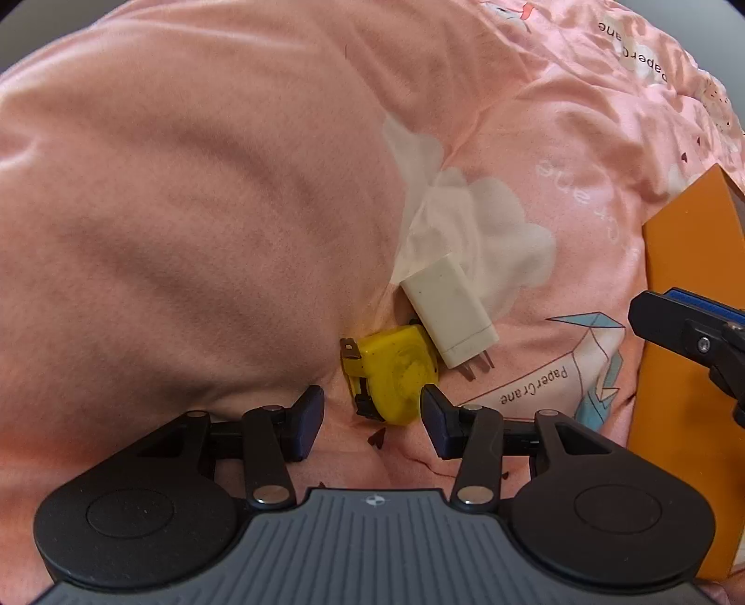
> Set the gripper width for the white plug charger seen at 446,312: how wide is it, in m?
0.031 metres
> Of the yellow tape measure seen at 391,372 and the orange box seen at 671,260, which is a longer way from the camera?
the orange box
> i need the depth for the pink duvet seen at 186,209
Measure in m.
0.078 metres
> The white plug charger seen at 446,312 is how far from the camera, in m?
0.173 metres
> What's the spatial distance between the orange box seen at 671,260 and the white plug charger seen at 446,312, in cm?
20.8 centimetres
